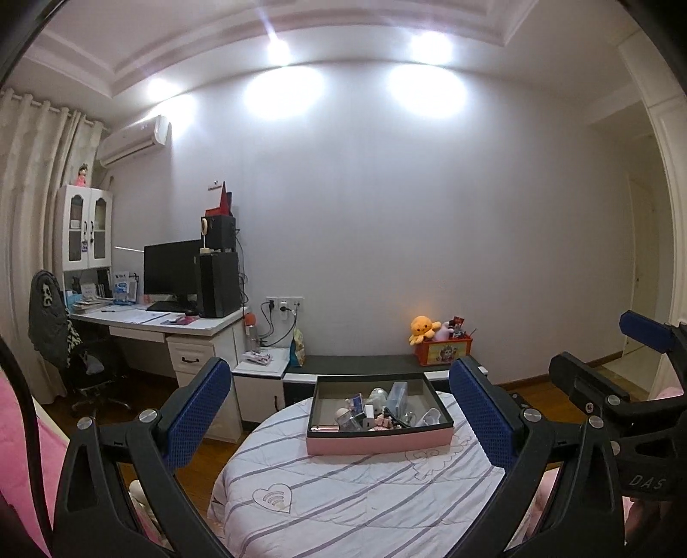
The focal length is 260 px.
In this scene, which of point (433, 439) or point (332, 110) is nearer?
point (433, 439)

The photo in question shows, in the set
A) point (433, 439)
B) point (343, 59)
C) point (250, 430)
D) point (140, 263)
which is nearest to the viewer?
point (433, 439)

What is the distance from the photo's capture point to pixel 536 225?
1489 millimetres

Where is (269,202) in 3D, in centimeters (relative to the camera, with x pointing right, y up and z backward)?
(-42.6, 50.5, -156.9)

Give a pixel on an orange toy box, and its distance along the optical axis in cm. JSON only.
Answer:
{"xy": [445, 350], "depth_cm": 139.9}

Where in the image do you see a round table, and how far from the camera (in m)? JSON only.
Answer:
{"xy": [344, 494], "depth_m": 0.308}

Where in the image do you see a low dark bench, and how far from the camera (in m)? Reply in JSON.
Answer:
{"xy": [357, 365], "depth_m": 1.496}

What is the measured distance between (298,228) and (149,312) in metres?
1.139

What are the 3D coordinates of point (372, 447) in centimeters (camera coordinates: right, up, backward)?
(6.3, -29.4, -40.4)

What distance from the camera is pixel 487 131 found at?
1.449 metres

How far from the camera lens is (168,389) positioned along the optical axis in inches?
65.95

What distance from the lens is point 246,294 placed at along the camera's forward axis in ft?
5.345

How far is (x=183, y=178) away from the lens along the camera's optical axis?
158.6cm

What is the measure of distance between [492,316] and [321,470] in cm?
162.3

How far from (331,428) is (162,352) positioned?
1.956 meters

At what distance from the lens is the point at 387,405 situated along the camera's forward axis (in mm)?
502

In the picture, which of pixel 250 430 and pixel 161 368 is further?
pixel 161 368

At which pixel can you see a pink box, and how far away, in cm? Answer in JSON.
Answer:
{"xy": [378, 444], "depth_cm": 40.3}

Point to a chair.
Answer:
(56, 335)

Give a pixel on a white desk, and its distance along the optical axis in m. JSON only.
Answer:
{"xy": [208, 326], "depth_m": 1.170}

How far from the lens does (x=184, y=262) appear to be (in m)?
1.478

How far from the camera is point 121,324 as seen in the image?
1145 mm

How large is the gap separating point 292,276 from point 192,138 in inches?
52.30
